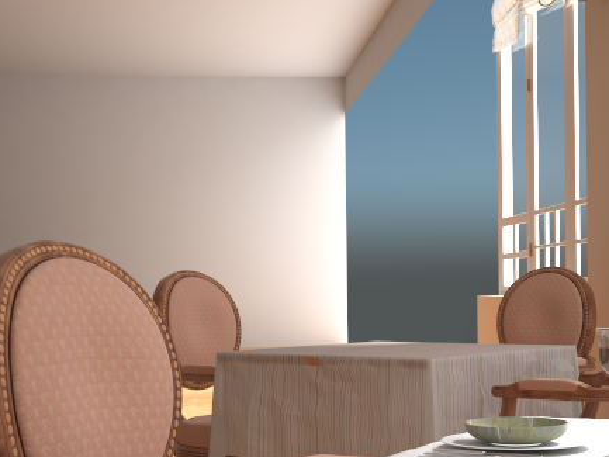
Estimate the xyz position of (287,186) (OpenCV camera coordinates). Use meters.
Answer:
(-0.25, -0.62, 18.60)

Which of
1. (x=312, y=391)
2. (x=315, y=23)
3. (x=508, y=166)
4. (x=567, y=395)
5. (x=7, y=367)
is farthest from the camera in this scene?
(x=315, y=23)

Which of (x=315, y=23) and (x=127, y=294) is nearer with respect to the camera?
(x=127, y=294)

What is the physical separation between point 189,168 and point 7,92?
2807 mm

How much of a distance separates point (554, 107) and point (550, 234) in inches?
28.4

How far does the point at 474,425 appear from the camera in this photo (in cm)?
144

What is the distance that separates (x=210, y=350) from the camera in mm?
4307

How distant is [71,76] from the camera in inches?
725

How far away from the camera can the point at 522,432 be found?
135 cm

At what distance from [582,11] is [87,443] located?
17.7 ft

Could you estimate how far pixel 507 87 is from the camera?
26.9ft

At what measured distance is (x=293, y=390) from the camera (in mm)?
3490

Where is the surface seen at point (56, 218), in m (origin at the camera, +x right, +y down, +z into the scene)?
(-3.59, -0.13, 18.31)

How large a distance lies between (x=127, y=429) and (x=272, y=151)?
55.7ft

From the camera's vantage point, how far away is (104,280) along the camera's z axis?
1726 millimetres

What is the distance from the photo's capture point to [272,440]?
354 centimetres

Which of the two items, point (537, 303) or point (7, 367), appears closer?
point (7, 367)

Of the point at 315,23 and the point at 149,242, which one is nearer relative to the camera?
the point at 315,23

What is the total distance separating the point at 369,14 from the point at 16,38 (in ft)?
14.7

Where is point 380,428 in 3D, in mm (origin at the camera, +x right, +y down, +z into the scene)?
(202, 532, 3293)

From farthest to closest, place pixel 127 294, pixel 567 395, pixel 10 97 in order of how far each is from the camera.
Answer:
pixel 10 97 > pixel 567 395 > pixel 127 294

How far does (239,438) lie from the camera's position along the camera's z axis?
362 centimetres

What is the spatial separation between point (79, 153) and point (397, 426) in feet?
51.3
